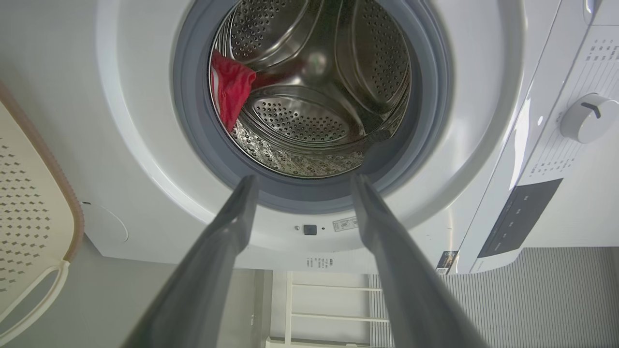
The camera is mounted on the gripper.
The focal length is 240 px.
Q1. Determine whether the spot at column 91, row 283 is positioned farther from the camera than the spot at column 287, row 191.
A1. Yes.

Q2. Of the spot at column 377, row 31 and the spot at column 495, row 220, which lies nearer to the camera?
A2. The spot at column 495, row 220.

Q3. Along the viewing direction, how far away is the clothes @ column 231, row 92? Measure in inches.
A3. Around 16.3 inches.

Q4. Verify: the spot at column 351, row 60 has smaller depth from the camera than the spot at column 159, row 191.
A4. No.

